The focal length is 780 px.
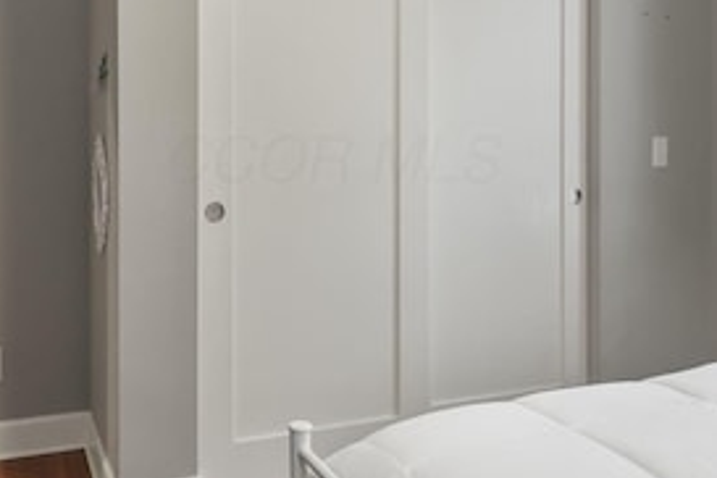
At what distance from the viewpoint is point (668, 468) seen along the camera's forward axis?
1181mm

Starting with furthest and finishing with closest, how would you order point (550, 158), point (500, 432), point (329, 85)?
point (550, 158)
point (329, 85)
point (500, 432)

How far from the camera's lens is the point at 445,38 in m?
2.78

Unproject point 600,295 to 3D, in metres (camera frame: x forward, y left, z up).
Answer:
(3.17, -0.95, -0.21)

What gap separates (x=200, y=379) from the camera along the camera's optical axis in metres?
2.48

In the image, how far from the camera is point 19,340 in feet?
9.39

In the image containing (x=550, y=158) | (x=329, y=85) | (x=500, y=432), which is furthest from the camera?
(x=550, y=158)

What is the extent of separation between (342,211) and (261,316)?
0.44 meters

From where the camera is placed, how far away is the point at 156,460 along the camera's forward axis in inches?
93.4

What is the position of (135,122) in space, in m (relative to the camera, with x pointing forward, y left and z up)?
(2.25, 0.65, 0.35)

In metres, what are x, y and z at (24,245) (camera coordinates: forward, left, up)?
(2.84, 1.22, -0.02)

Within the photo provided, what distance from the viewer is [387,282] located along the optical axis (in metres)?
2.73

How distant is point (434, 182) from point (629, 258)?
3.09 ft

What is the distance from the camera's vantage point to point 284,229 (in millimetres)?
2559

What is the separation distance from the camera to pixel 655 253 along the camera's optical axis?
3265 millimetres

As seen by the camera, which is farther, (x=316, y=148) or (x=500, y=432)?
(x=316, y=148)

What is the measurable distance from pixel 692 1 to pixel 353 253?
6.02 ft

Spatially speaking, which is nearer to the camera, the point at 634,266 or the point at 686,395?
the point at 686,395

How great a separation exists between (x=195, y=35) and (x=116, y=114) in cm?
33

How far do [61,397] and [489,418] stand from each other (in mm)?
2070

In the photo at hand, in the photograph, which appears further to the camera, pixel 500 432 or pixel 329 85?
pixel 329 85

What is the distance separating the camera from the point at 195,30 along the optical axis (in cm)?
229

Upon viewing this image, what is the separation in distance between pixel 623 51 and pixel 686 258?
92cm
